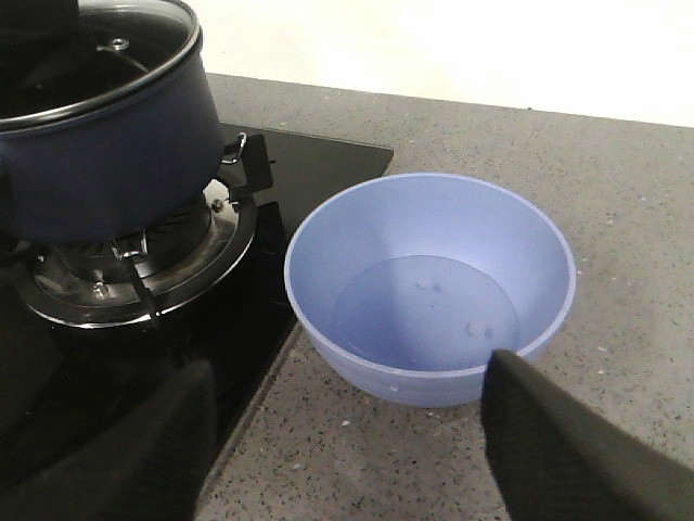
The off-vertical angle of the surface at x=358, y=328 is 71°.
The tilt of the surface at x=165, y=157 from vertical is 2°.
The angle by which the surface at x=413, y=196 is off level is 67°.
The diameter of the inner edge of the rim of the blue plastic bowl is 14.2 cm.
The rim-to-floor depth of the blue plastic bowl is 6.2 cm.
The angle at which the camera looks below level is 45°.
